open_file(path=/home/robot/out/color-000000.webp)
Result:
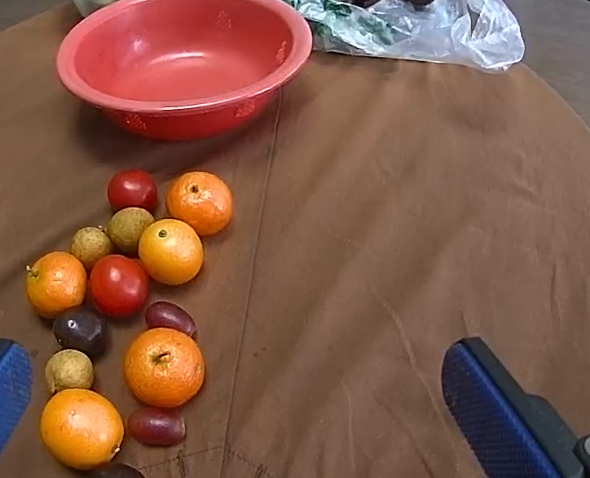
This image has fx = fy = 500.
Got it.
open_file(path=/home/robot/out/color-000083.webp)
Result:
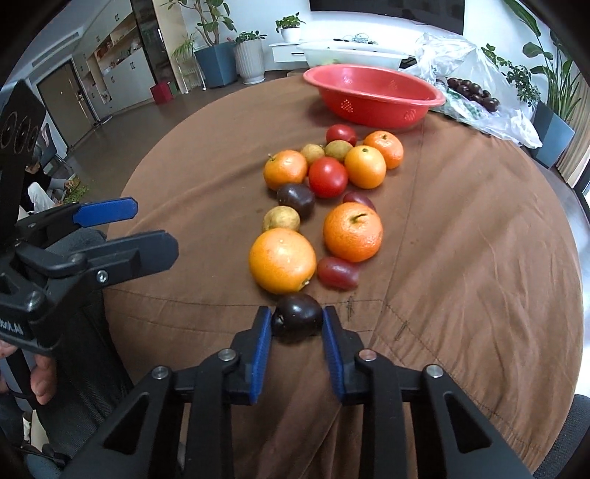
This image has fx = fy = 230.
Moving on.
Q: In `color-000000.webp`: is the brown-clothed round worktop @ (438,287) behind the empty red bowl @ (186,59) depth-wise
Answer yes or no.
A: no
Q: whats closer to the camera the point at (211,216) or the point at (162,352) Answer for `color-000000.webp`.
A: point at (162,352)
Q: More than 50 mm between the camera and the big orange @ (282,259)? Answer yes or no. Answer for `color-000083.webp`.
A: yes
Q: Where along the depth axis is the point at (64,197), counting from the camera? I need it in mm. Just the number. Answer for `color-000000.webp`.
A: 315
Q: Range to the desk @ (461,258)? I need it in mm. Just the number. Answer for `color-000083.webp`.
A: 140
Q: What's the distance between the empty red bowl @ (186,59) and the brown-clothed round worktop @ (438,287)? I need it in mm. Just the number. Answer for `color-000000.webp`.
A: 297
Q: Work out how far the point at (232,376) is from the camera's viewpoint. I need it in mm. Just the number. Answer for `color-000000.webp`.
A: 247
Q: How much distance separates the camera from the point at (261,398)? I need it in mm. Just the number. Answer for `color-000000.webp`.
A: 241
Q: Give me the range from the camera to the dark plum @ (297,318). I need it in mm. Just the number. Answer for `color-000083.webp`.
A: 109
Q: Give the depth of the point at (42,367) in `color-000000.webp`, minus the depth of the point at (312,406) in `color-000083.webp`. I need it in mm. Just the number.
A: 135
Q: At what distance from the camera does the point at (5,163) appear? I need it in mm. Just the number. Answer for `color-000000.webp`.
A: 335
